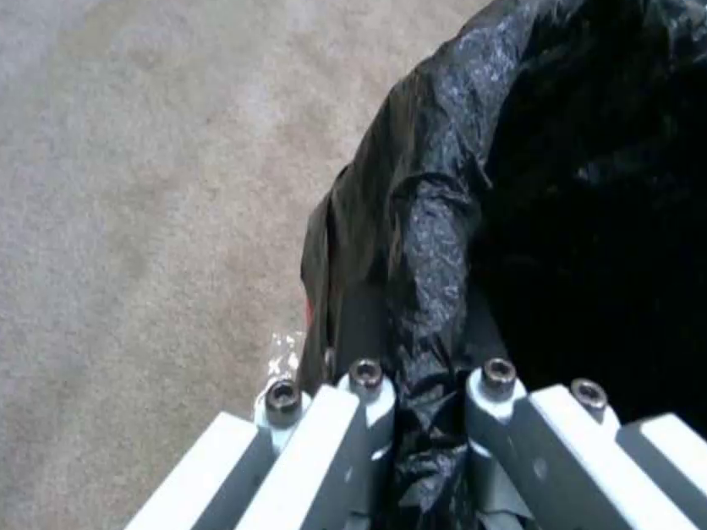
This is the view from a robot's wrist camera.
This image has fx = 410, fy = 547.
Q1. is pixel [79, 348] behind pixel [407, 487] depth-wise
A1. yep

Q2. distance from camera to pixel [143, 351] in centimetres? Roughly is fine.
A2. ~37 cm

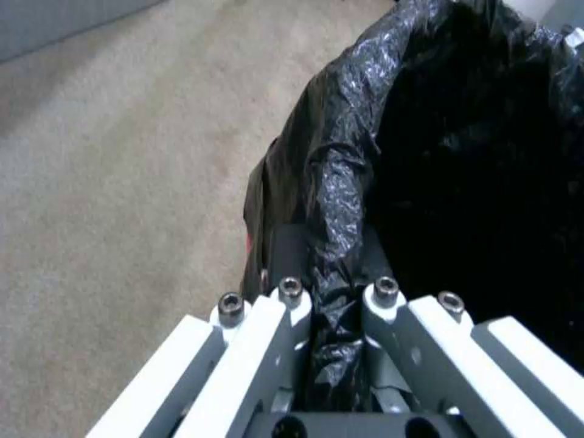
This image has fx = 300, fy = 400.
Q3. is pixel [504, 125] behind pixel [37, 253] depth-wise
A3. nope

Q4. distance from camera to pixel [559, 115] in centimetres? Roughly is fine.
A4. ~16 cm

